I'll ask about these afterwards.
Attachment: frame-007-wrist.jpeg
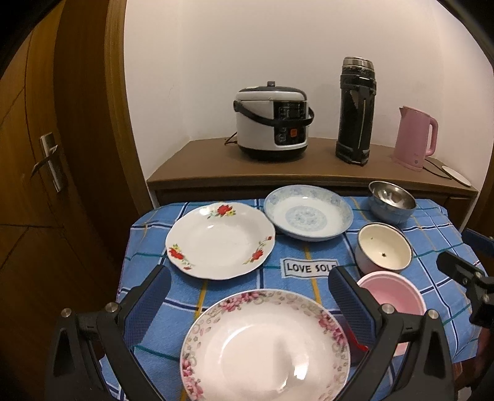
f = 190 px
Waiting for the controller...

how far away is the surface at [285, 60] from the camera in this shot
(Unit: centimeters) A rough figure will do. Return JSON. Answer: {"value_cm": 52}
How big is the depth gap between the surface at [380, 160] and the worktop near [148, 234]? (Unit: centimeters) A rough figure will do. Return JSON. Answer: {"value_cm": 19}
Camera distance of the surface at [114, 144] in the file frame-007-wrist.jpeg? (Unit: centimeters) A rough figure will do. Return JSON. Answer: {"value_cm": 29}
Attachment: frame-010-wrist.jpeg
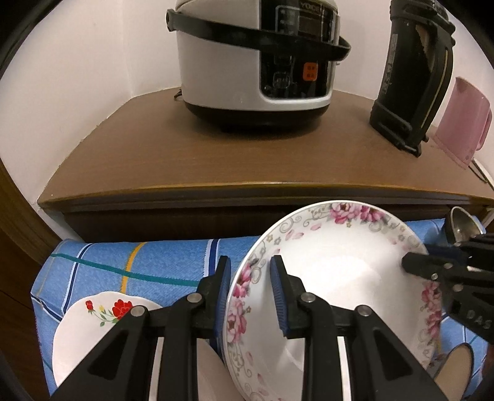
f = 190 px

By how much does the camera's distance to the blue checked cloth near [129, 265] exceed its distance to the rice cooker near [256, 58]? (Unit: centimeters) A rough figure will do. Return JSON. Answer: {"value_cm": 2}
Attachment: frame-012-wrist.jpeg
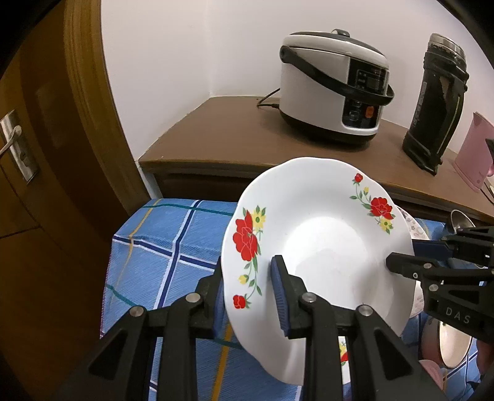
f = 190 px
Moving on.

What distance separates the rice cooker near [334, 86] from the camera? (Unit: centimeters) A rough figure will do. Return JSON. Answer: {"value_cm": 20}
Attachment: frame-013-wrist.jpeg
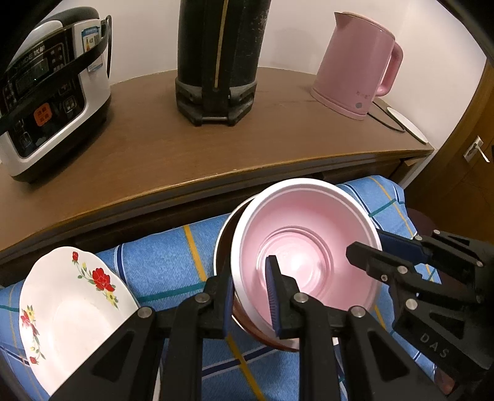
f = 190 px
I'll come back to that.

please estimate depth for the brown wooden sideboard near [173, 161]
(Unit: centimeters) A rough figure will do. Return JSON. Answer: {"value_cm": 16}
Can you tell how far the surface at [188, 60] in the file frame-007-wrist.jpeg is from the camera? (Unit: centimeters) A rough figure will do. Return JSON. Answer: {"value_cm": 52}
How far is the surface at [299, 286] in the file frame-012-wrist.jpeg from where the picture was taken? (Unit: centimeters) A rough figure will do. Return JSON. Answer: {"value_cm": 9}
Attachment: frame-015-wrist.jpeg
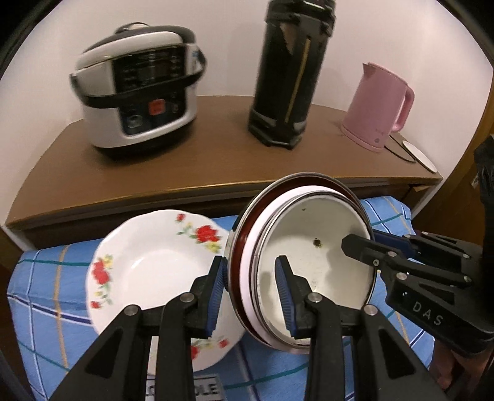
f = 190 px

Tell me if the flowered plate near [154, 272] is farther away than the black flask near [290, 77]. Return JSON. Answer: {"value": false}
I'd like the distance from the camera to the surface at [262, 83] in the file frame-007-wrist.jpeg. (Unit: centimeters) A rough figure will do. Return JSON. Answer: {"value_cm": 59}
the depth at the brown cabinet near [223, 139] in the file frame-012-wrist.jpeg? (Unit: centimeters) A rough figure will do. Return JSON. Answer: {"value_cm": 30}
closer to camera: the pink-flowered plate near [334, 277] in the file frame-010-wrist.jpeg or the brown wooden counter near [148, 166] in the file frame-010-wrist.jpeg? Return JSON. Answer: {"value": "pink-flowered plate"}
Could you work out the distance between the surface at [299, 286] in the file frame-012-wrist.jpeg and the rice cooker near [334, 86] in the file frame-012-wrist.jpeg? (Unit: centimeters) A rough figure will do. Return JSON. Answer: {"value_cm": 25}
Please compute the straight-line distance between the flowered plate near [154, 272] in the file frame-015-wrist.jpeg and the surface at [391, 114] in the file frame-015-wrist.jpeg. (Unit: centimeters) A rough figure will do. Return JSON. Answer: {"value_cm": 53}
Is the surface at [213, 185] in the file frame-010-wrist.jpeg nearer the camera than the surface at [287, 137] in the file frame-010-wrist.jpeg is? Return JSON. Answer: {"value": true}
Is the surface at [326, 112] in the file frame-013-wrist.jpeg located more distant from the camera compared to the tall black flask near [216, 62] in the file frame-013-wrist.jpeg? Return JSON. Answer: {"value": true}
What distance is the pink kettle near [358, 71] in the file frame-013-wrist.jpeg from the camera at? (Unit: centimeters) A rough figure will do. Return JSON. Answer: {"value_cm": 21}
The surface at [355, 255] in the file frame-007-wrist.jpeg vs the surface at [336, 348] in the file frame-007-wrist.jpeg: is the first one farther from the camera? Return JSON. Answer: {"value": true}
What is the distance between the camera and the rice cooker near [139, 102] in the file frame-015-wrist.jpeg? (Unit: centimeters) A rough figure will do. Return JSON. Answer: {"value_cm": 17}
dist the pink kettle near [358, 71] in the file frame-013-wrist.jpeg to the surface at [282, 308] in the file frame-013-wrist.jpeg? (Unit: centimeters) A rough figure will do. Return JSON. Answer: {"value_cm": 35}
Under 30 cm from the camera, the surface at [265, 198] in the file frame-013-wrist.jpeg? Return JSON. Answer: {"value": true}
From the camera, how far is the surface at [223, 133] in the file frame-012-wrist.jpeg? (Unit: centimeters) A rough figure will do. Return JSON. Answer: {"value_cm": 31}
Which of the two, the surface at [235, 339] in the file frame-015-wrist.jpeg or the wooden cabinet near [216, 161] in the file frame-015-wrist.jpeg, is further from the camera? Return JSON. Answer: {"value": "wooden cabinet near [216, 161] in the file frame-015-wrist.jpeg"}
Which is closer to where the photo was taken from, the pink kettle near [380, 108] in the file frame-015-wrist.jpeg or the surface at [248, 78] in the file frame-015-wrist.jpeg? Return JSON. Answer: {"value": "pink kettle near [380, 108] in the file frame-015-wrist.jpeg"}
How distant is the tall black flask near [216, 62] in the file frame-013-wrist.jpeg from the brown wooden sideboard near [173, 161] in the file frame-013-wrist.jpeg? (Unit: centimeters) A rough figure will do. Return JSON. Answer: {"value_cm": 10}
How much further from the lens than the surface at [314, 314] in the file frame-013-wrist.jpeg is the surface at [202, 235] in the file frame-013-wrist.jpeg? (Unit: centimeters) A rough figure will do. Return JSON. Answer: {"value_cm": 11}
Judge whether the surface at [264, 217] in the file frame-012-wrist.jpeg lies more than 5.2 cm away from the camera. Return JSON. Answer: {"value": true}
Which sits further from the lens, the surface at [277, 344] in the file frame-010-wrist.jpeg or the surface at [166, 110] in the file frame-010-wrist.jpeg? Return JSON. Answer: {"value": "surface at [166, 110] in the file frame-010-wrist.jpeg"}
